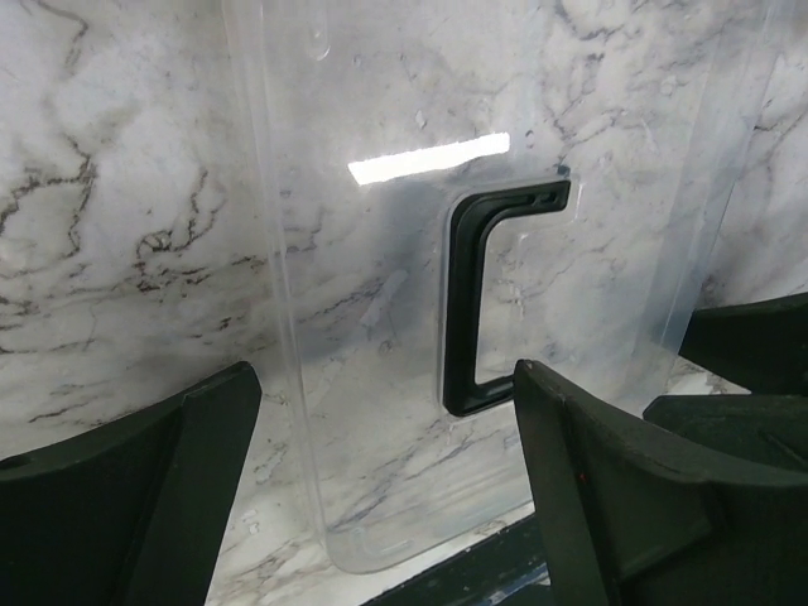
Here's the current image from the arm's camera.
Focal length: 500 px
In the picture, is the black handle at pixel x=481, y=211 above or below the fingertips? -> above
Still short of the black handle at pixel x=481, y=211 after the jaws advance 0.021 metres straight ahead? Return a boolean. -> true
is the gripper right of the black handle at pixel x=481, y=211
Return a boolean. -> false
